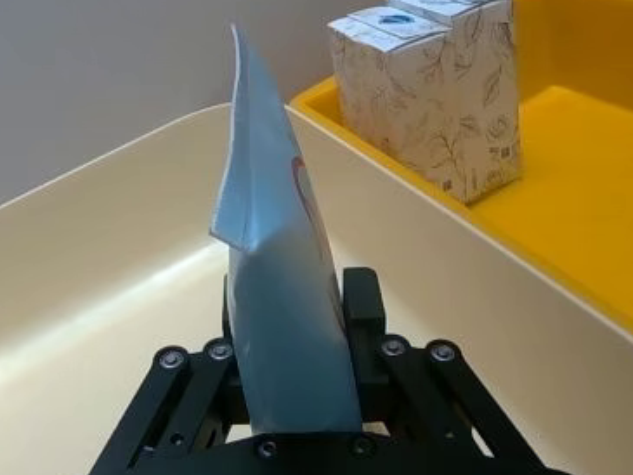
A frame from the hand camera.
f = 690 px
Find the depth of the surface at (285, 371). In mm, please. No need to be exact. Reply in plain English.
145 mm or so.
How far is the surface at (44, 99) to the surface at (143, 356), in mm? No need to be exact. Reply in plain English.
roughly 137 mm
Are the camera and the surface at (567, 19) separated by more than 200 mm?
Yes
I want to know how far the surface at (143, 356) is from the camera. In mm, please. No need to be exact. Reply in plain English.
Roughly 342 mm.
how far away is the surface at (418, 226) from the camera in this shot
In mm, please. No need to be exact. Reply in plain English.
The camera is 261 mm from the surface at (418, 226).
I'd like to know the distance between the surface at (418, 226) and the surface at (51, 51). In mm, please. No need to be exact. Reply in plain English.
Close to 196 mm.
